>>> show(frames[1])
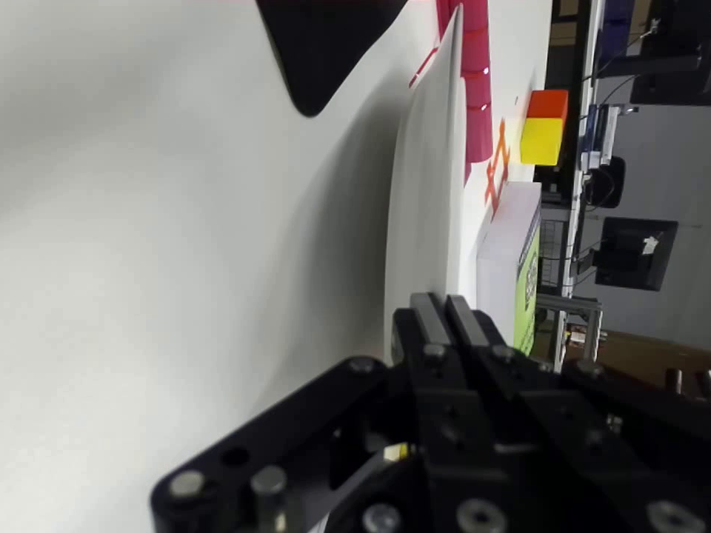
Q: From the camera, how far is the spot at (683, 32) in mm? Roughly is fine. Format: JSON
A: {"answer_mm": 2313}
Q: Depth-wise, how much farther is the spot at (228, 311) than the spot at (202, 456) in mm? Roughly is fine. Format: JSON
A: {"answer_mm": 94}
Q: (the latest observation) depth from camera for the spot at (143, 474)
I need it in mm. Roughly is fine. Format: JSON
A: {"answer_mm": 154}
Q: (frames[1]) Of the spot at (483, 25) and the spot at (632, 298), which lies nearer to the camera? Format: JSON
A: {"answer": "spot at (483, 25)"}
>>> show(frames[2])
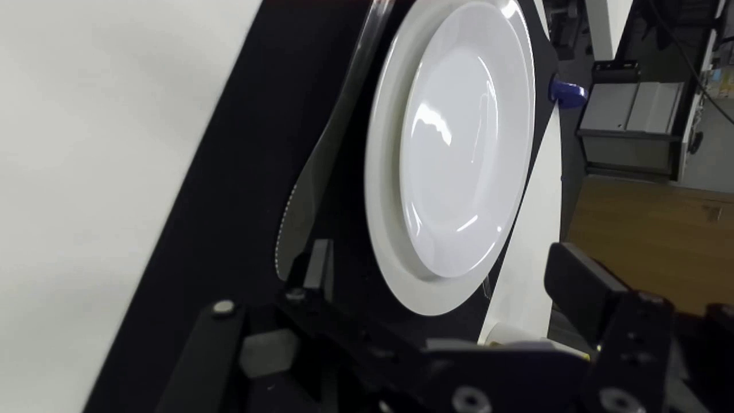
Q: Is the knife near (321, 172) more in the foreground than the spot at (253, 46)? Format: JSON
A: {"answer": false}
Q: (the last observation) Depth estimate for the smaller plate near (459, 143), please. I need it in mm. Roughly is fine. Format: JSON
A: {"answer_mm": 293}
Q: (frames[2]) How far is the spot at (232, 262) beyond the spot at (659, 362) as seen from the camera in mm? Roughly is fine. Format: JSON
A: {"answer_mm": 99}
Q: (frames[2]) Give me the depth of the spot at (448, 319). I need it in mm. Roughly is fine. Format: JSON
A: {"answer_mm": 362}
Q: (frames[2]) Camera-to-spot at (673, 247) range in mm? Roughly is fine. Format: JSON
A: {"answer_mm": 3074}
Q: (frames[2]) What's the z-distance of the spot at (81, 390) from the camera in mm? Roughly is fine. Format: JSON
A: {"answer_mm": 144}
